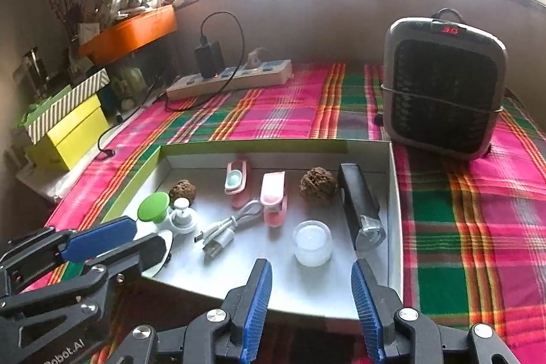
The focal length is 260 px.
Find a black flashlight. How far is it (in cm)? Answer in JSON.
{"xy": [358, 205], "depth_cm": 17.0}
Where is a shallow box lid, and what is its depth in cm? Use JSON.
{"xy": [396, 214], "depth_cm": 16.1}
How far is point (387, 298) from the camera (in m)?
0.09
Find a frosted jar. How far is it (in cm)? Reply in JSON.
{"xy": [312, 242], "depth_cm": 16.7}
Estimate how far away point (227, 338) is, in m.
0.07
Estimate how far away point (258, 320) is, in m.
0.09
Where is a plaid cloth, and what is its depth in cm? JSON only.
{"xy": [519, 214], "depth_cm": 17.8}
